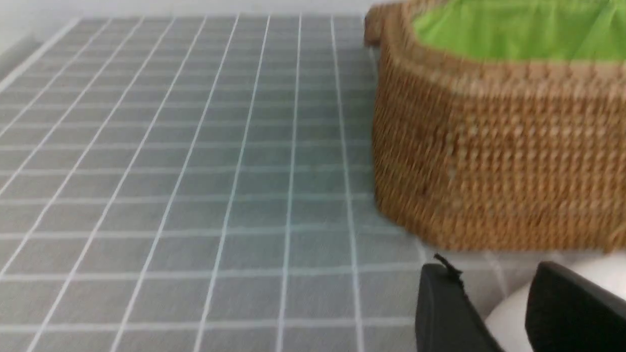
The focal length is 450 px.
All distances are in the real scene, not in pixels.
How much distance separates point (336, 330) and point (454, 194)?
0.114 meters

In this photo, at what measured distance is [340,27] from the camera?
0.733 meters

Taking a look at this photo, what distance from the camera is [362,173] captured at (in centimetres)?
41.3

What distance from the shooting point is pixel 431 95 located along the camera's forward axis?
0.908 feet

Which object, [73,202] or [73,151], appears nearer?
[73,202]

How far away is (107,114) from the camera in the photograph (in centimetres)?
49.3

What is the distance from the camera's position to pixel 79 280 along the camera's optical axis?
0.993ft

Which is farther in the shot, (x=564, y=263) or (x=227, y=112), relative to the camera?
(x=227, y=112)

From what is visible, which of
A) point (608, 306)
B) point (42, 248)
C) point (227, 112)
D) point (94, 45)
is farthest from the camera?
point (94, 45)

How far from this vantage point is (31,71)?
57.9 cm

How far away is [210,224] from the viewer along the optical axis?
35.2 cm

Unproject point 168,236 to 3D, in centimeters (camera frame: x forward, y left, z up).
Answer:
(34.0, 10.8, -4.5)

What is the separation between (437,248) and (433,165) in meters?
0.071

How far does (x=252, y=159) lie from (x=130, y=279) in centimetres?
16.4

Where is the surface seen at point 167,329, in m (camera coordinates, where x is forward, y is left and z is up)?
(0.273, 0.087, -0.092)

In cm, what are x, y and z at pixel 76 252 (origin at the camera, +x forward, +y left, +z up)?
(32.4, 16.8, -5.5)

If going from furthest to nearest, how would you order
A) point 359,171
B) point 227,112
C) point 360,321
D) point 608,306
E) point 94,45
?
point 94,45 > point 227,112 > point 359,171 > point 360,321 > point 608,306

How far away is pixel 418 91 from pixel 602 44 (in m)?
0.218

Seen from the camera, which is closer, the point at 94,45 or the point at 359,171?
the point at 359,171

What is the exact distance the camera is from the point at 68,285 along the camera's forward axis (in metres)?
0.299

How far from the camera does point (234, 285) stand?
0.303 metres

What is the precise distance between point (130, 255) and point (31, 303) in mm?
65

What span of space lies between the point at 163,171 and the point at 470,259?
26.9 cm
